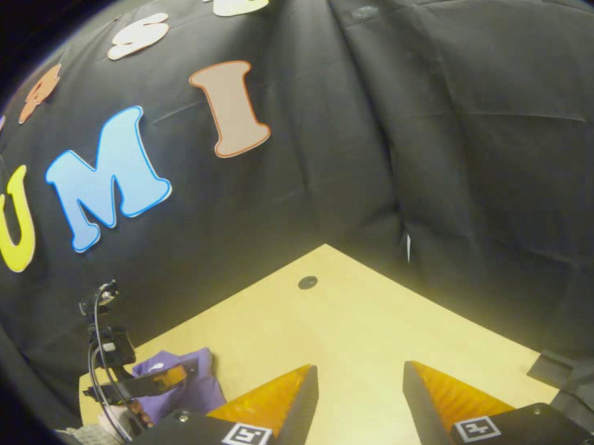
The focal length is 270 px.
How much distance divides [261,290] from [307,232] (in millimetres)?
258

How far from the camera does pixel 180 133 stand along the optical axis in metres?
0.600

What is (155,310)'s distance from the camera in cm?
66.3

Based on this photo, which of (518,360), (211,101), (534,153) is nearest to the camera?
(518,360)

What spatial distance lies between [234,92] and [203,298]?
673 mm

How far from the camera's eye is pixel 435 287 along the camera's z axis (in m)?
0.722

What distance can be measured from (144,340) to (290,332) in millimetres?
536

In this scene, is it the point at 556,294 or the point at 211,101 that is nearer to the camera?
the point at 556,294

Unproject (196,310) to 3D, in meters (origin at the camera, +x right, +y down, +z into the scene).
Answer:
(-0.323, 0.292, 0.722)

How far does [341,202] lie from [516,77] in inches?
24.66

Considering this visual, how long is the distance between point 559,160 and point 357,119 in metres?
0.545

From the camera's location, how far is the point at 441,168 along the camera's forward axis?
0.550 m

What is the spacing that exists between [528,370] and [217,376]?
58.6 cm

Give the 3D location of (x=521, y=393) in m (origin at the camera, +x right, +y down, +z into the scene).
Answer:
(0.295, 0.265, 0.178)

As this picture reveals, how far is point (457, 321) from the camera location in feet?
1.201

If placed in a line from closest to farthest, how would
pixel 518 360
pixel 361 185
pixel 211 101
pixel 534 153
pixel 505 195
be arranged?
pixel 518 360 → pixel 534 153 → pixel 505 195 → pixel 211 101 → pixel 361 185

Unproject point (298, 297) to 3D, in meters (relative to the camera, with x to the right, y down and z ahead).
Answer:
(-0.002, 0.215, 0.635)

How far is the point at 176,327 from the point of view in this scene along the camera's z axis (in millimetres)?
695

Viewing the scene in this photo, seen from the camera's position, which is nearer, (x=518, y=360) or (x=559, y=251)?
(x=518, y=360)

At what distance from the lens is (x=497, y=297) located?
514 mm

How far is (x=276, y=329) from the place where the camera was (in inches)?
21.56

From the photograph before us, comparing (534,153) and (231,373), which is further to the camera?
(231,373)

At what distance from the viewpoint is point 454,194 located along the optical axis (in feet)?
1.801
